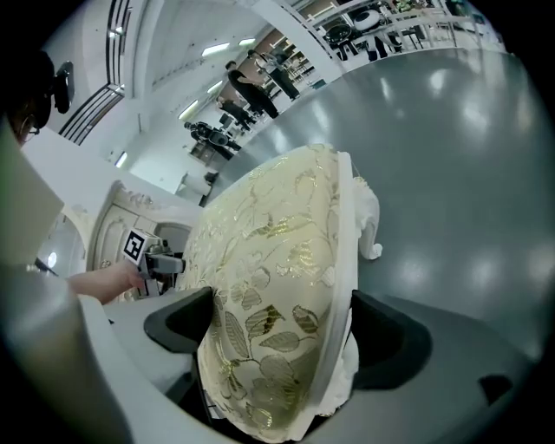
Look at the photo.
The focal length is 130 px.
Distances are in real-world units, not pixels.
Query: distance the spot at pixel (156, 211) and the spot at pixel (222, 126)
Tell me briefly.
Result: 5.48 metres
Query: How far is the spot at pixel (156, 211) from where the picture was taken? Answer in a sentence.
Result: It's about 0.40 metres away.
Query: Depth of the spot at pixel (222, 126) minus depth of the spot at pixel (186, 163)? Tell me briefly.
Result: 1.23 metres behind.
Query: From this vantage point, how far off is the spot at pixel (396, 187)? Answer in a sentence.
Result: The camera is 0.37 metres from the spot at pixel (396, 187).
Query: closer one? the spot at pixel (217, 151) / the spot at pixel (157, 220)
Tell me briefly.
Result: Closer: the spot at pixel (157, 220)
